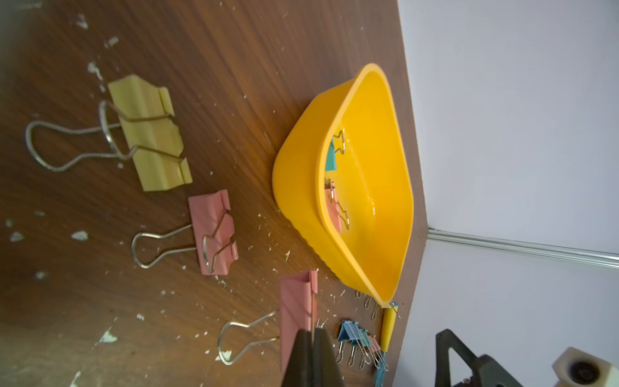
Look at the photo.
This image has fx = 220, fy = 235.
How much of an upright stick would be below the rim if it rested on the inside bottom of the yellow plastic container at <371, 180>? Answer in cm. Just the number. 6.7
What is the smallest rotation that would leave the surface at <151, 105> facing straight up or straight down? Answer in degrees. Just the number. 47
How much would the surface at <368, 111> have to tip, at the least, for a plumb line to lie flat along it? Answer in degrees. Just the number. 9
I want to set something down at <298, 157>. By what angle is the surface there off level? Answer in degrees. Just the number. 80
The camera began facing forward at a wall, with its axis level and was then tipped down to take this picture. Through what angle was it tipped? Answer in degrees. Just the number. 39
